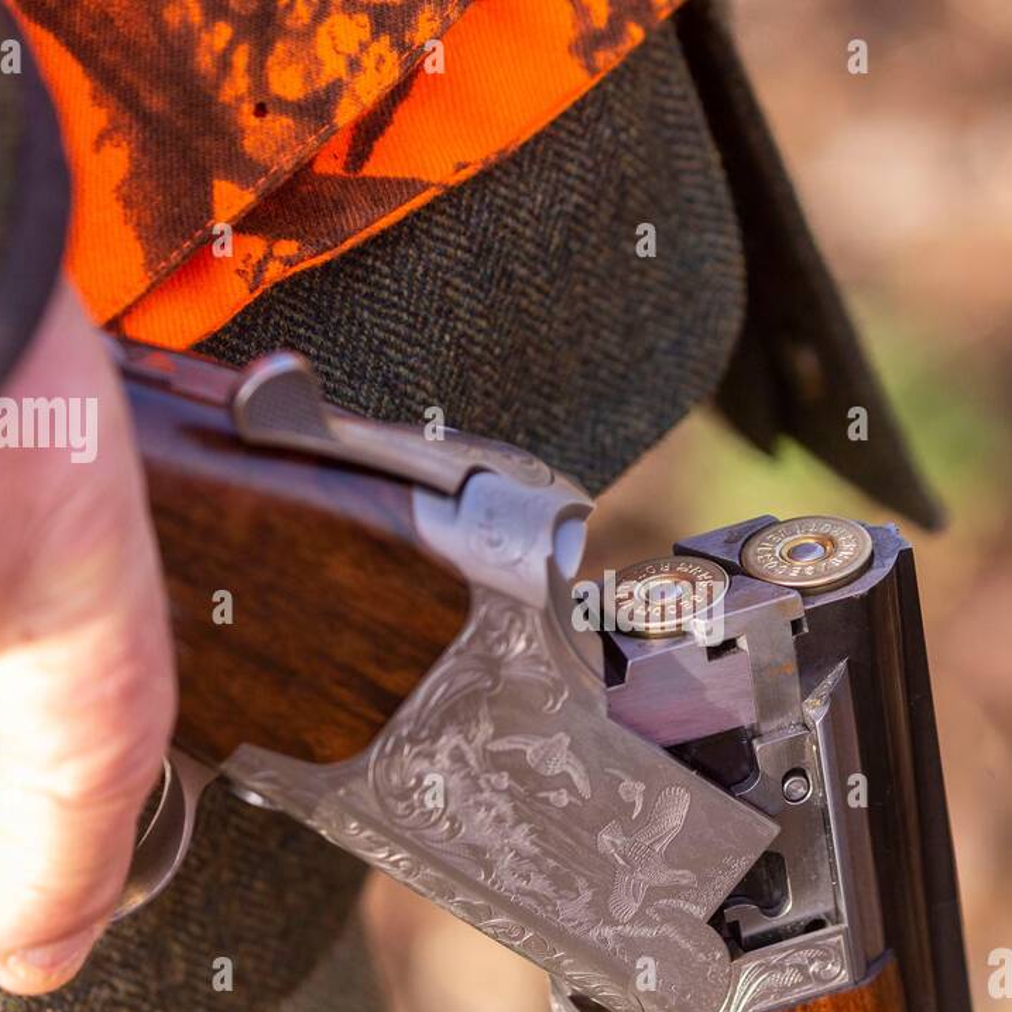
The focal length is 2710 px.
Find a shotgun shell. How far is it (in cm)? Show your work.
Pixel: (808, 553)
Edges: (740, 556), (870, 548)
Span in the image = √((870 - 740)² + (556 - 548)²) = 130 px
Real span ≈ 2.2 cm
Distance = focal length × real span / span in the image = 2710 × 2.2 / 130 = 45.9 cm
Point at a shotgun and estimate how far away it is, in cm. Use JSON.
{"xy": [580, 781], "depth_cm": 42.4}
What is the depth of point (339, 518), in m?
0.40
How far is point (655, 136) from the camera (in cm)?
51.1
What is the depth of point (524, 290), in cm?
49.0
